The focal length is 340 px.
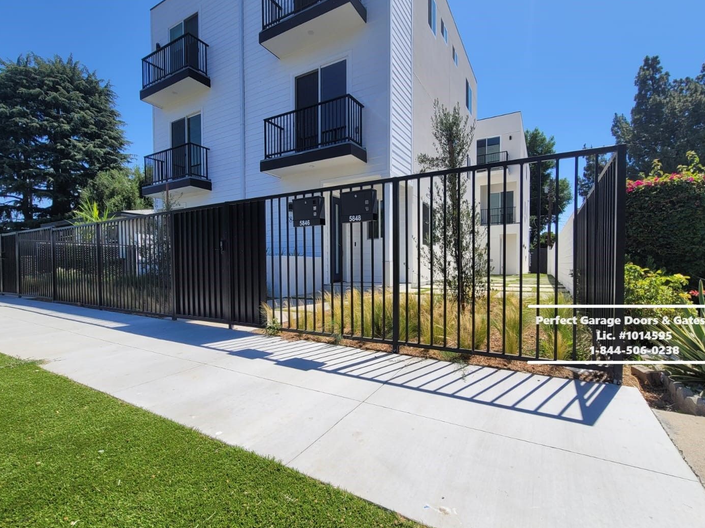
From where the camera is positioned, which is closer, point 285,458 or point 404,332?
point 285,458

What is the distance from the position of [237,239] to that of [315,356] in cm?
257

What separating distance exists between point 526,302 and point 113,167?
32678mm

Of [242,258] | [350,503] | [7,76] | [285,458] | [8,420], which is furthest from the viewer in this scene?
[7,76]

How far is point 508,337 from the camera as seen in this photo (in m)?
4.12

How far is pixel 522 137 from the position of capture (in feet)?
65.3

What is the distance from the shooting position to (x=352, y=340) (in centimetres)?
477

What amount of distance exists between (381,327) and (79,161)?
3173cm

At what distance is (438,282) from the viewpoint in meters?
6.48

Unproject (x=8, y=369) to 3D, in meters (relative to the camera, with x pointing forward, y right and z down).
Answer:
(3.76, -3.84, 1.18)

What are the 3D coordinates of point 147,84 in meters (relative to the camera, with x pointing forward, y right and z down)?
(12.94, -7.65, -6.68)

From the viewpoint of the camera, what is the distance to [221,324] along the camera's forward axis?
628cm

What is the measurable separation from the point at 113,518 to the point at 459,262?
4.05 metres

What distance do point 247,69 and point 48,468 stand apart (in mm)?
11925

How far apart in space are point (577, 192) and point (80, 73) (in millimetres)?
37655

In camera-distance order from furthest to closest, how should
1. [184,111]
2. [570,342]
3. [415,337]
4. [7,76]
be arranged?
[7,76] > [184,111] > [415,337] > [570,342]

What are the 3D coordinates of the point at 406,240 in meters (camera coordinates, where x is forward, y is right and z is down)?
(4.10, 0.65, -0.28)

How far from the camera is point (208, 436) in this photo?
7.54ft

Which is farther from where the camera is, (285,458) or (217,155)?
(217,155)

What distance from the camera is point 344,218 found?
4.41m

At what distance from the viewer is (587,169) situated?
2445cm

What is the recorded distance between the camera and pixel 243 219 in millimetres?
5601

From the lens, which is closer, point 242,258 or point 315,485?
point 315,485
